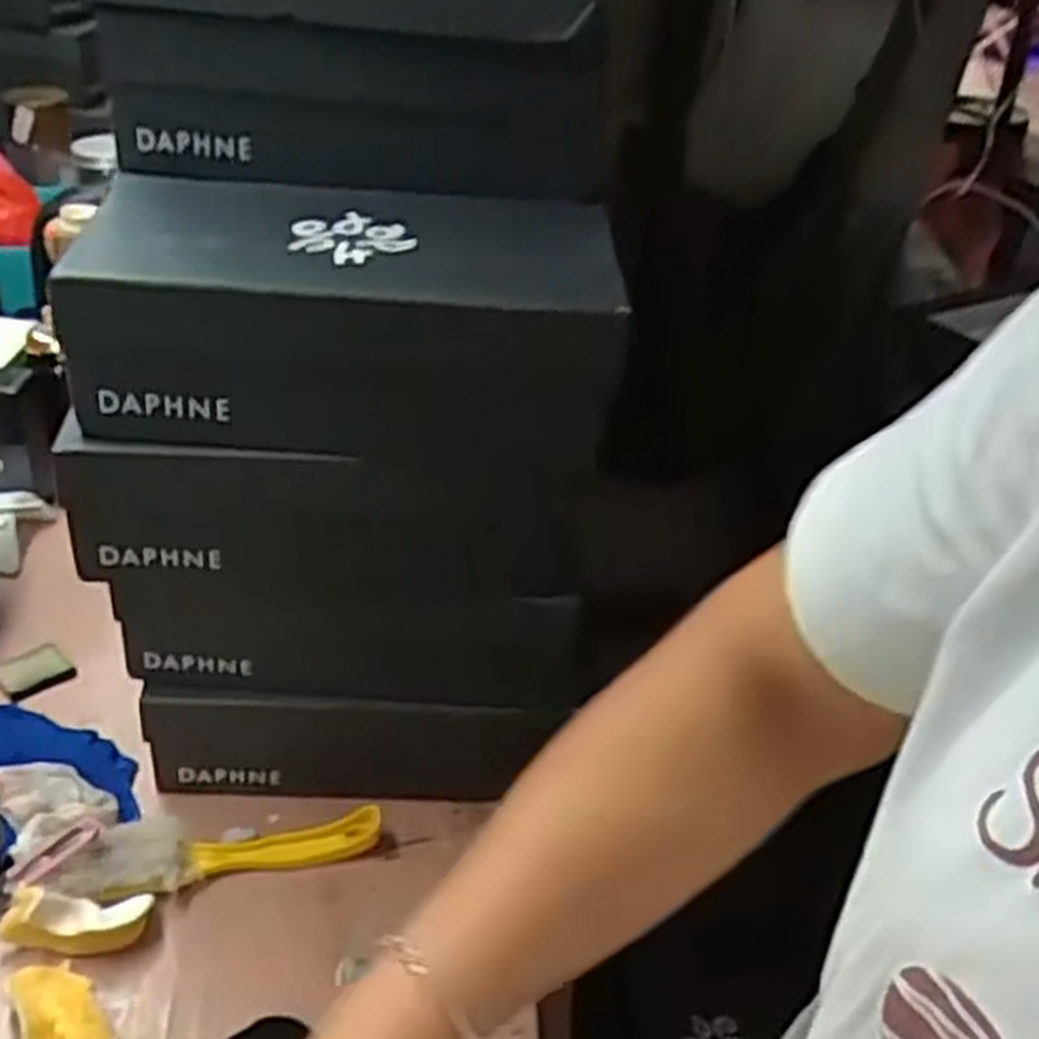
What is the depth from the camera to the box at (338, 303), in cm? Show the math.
Opposite edges: (49, 292), (627, 332)
Real size across the line of sight ≈ 34.1 cm
Apparent size = √((627 - 49)² + (332 - 292)²) = 579 px
Focal length ≈ 1100 px
Depth = focal length × real size / apparent size = 1100 × 34.1 / 579 = 64.8 cm
